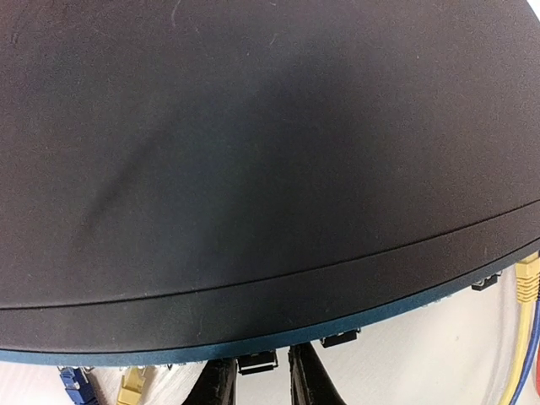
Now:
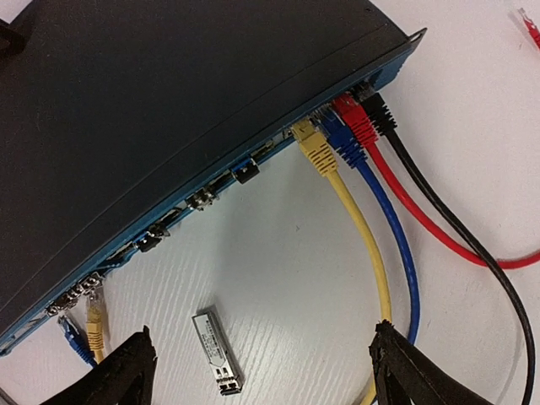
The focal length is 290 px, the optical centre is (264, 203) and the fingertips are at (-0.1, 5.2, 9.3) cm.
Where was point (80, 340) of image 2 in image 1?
[89, 394]
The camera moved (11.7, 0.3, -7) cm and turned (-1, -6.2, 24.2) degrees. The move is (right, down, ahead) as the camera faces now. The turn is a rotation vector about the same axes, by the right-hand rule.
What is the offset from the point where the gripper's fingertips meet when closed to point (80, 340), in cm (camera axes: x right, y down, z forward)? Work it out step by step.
In image 1: (89, 394)
Lens distortion: too large to triangulate
Estimated depth ≈ 17.8 cm
Right of the camera ≈ -14.3 cm
Down from the camera ≈ 10.7 cm
Offset = (right, down, depth) - fingertips = (-14.3, 10.7, 17.8) - (-0.1, 5.2, 9.3) = (-14.2, 5.5, 8.5) cm
Between the fingers? no
